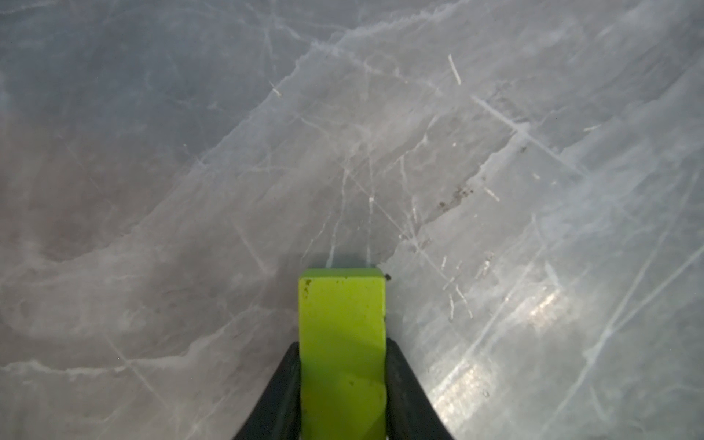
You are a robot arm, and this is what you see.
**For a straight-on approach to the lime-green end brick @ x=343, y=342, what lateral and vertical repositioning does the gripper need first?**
left 0.1 centimeters, up 1.5 centimeters

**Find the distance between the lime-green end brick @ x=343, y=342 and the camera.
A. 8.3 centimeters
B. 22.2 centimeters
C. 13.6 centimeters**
A

